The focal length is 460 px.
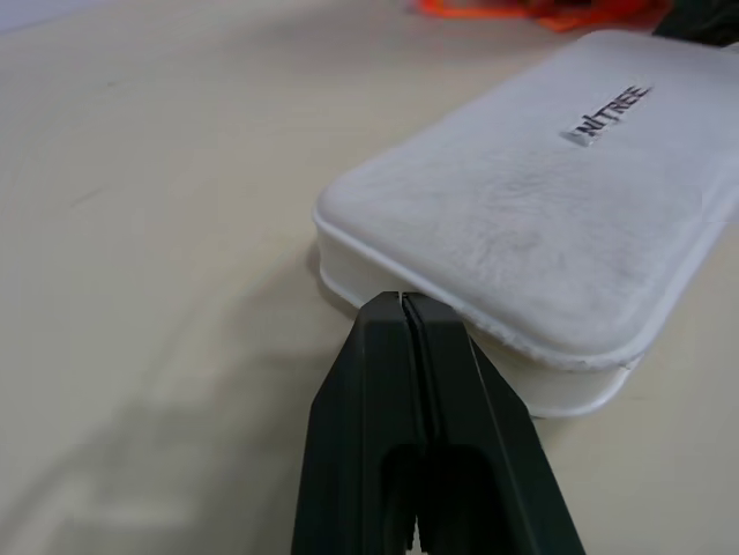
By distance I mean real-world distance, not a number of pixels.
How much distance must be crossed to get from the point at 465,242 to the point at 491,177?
29 millimetres

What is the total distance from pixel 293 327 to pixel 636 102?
0.137 m

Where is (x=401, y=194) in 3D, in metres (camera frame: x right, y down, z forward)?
(0.008, -0.022, 0.119)

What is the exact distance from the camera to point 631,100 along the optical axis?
155mm

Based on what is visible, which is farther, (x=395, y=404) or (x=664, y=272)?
(x=664, y=272)

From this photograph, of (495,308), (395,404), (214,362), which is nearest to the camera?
(395,404)

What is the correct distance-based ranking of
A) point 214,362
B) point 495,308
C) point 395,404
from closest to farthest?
point 395,404 < point 495,308 < point 214,362

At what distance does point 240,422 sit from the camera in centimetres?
11.7

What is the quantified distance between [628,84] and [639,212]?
3.12 inches

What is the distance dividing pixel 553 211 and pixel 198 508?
11.0cm

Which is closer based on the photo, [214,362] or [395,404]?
[395,404]

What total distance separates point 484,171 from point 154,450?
4.46 inches

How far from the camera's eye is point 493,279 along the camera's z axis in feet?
0.313

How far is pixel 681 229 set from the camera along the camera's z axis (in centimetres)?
10.8

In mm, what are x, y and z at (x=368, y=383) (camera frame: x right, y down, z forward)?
(0, 14, 63)

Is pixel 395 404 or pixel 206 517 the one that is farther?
pixel 206 517

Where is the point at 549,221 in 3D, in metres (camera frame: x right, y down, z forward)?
(0.043, -0.014, 0.108)

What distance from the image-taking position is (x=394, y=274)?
0.103m

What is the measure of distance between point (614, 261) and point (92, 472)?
134mm

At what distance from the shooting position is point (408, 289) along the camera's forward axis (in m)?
0.102

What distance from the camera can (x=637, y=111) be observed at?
0.149 meters

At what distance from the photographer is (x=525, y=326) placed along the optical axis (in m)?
0.089

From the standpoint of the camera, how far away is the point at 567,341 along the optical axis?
3.32 inches
